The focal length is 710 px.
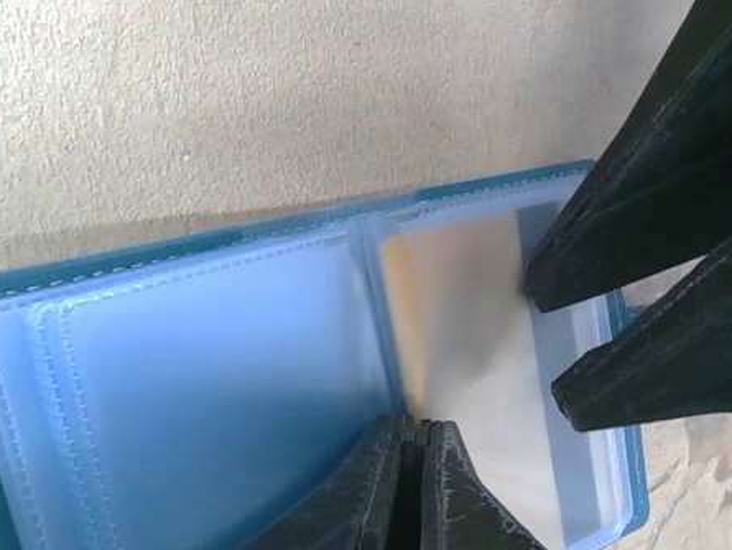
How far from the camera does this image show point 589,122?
0.608ft

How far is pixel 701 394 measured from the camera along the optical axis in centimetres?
12.3

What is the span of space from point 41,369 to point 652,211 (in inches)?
4.46

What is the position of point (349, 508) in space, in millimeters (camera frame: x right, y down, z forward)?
(-2, 30, 92)

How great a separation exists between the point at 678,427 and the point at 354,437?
0.120m

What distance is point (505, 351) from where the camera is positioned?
0.522 ft

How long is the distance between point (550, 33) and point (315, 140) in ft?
0.239

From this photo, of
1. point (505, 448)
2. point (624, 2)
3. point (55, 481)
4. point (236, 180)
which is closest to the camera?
point (55, 481)

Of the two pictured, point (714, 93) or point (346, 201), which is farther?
point (346, 201)

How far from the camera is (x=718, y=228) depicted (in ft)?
0.479

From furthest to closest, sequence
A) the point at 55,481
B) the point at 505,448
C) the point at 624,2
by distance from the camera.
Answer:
the point at 624,2
the point at 505,448
the point at 55,481

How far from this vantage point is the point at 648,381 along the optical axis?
118mm

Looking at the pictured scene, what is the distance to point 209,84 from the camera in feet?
0.447

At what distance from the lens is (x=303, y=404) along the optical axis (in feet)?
0.435

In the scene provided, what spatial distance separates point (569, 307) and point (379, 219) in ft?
0.184

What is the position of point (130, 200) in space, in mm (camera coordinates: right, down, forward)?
(-40, -13, 129)

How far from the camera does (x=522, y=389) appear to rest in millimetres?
161

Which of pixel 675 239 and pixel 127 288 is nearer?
pixel 127 288

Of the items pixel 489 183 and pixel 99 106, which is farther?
pixel 489 183

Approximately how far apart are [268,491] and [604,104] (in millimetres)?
132

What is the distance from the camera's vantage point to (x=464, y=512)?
3.47 inches

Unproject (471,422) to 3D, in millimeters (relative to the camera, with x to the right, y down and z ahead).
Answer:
(24, 33, 155)

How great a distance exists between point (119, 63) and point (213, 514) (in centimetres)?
7.9
